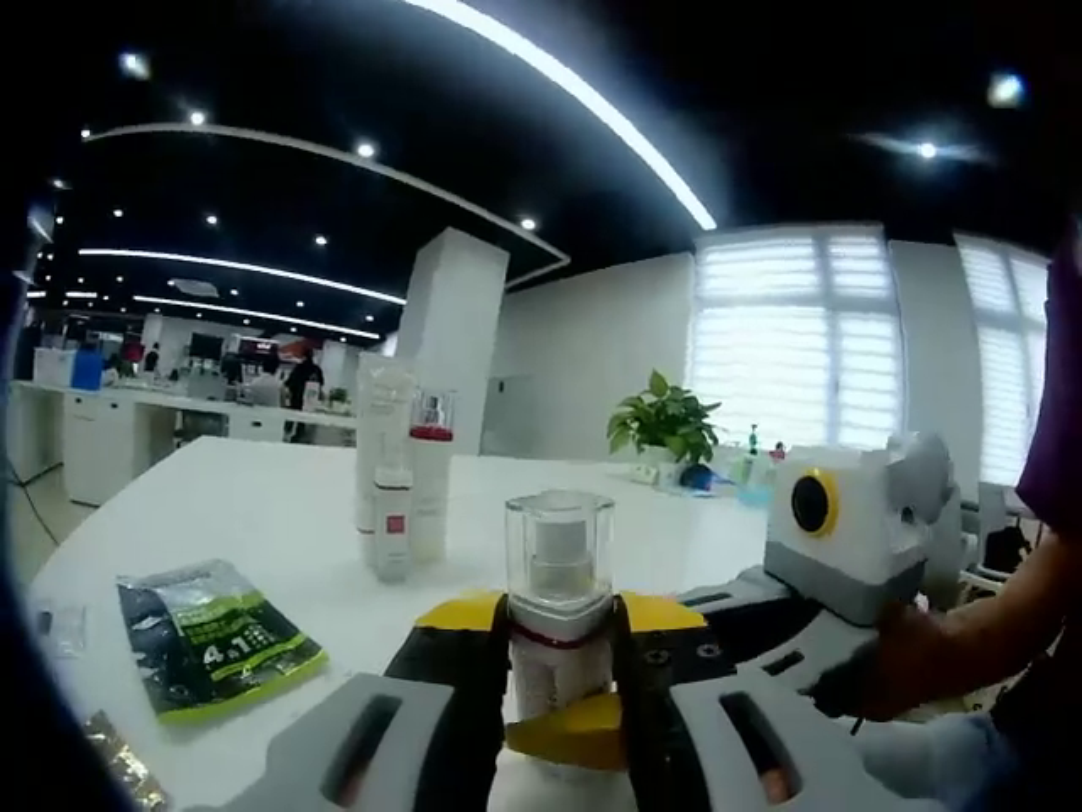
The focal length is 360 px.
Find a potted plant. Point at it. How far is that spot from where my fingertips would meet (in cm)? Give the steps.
Where the fingertips would meet: pixel (548, 565), depth ≈ 12.4 cm
Potted plant: pixel (663, 418), depth ≈ 112.3 cm
Ahead = object depth - fingertip depth = 112.3 - 12.4 = 99.9 cm
Right of the fingertips ≈ 35.1 cm
Down from the fingertips ≈ -7.8 cm
Total distance = √(ahead² + right² + down²) = √(99.9² + 35.1² + (-7.8)²) = 106.2 cm
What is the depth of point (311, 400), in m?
2.58
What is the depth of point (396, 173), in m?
1.96
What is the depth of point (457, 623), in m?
0.09
